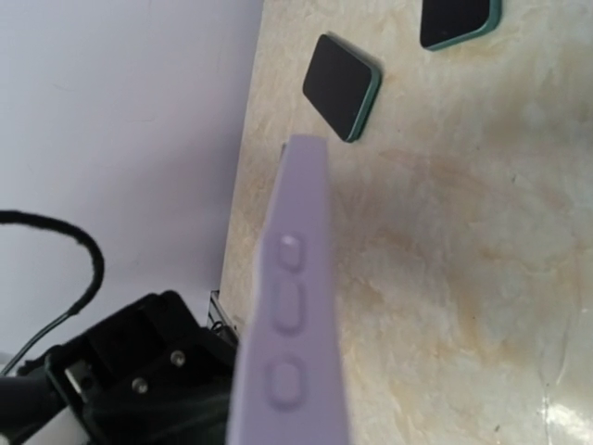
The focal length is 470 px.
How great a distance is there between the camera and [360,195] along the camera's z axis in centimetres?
40.7

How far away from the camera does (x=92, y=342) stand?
7.71 inches

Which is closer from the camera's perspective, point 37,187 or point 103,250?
point 37,187

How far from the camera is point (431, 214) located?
319 millimetres

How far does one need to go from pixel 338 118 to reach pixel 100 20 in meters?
0.463

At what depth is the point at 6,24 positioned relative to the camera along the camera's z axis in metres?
0.616

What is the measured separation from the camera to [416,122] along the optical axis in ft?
1.123

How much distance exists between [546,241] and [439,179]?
3.86 inches

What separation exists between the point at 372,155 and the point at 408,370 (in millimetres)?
178

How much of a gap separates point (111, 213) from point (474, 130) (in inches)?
24.93

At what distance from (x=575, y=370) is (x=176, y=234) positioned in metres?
0.696

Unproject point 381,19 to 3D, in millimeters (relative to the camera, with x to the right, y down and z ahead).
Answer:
(79, -180, 396)

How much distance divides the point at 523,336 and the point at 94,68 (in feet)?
2.265

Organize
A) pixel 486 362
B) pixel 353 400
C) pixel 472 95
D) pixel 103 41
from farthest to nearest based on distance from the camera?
pixel 103 41 > pixel 353 400 > pixel 472 95 > pixel 486 362

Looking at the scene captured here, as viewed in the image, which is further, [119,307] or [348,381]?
[119,307]

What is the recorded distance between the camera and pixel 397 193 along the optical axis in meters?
0.359

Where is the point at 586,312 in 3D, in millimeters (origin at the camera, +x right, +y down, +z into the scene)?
(142, 43, 204)

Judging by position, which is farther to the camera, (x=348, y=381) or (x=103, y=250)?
(x=103, y=250)

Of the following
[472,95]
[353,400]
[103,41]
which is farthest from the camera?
[103,41]

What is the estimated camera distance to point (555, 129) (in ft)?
0.751

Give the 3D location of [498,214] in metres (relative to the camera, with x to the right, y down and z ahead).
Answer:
(0.121, -0.005, 0.263)

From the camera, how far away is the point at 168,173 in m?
0.775

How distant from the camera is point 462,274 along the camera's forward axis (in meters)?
0.286
